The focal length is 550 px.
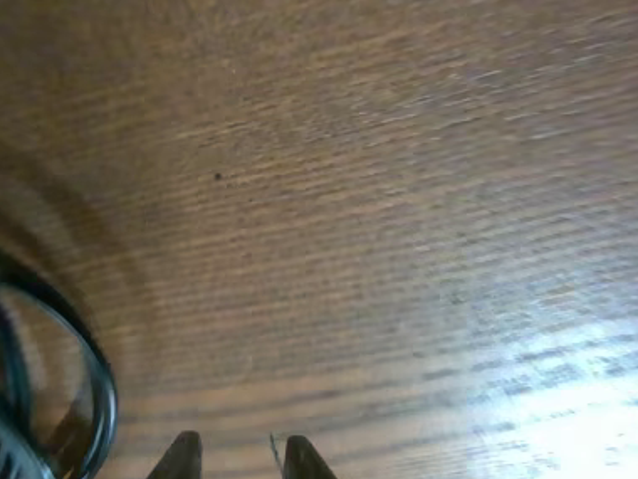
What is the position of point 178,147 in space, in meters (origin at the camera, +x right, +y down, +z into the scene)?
(-0.034, -0.022, 0.129)

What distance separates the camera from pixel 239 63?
0.413 feet

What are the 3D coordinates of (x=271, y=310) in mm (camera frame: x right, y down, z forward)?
(-13, 18, 140)

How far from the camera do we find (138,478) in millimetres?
149

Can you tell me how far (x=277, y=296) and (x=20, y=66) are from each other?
0.275 ft

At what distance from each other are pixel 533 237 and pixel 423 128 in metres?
0.038

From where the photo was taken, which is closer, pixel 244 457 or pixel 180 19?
pixel 180 19

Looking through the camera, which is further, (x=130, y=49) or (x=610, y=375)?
(x=610, y=375)

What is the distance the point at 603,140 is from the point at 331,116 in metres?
0.063

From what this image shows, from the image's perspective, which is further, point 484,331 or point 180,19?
point 484,331

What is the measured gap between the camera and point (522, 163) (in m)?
0.135

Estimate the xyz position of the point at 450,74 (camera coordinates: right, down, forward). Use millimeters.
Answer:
(29, -37, 130)

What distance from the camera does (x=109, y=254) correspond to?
0.134m

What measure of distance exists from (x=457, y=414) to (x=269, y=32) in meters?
0.108

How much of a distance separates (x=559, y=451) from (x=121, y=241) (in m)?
0.129

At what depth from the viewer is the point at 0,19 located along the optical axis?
0.120 metres

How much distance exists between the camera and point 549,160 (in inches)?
5.32

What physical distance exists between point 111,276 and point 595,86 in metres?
0.123

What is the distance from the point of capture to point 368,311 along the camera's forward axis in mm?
141

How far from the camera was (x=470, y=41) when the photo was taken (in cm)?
12.8

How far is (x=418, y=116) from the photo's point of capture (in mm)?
131
